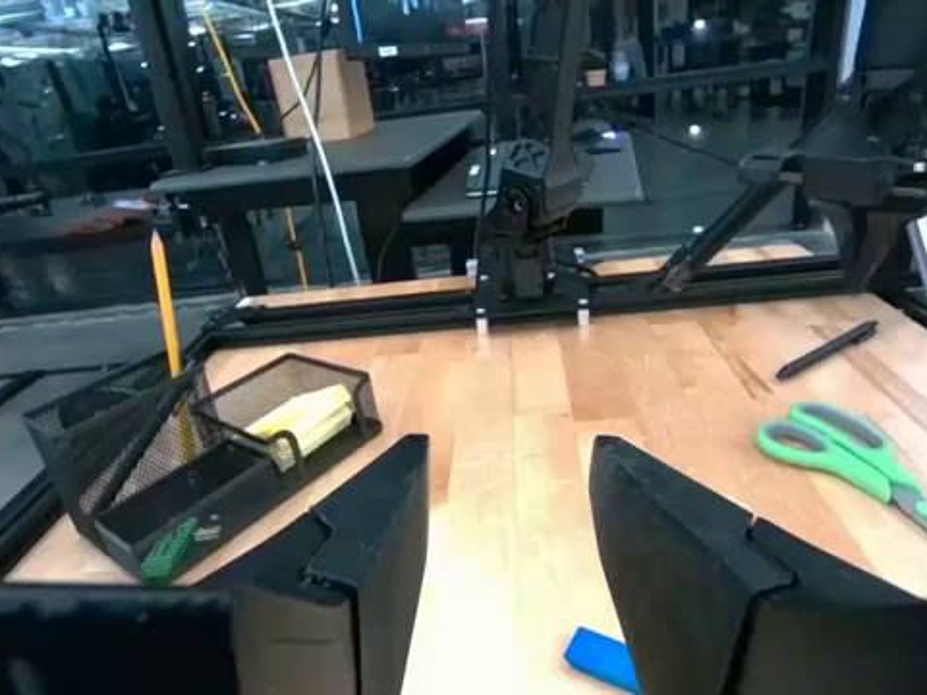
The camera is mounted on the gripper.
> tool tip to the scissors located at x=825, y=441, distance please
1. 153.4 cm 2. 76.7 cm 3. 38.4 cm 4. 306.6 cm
3
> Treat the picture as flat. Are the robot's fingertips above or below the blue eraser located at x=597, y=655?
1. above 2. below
1
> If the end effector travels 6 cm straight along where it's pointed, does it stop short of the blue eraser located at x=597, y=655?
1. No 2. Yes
2
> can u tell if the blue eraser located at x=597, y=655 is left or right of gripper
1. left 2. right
2
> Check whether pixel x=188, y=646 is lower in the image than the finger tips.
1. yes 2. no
1
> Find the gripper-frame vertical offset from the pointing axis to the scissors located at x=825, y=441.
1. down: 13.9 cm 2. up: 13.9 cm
1
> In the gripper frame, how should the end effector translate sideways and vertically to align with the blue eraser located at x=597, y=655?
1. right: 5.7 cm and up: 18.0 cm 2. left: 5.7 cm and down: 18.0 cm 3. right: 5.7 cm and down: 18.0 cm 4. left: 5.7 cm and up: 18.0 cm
3
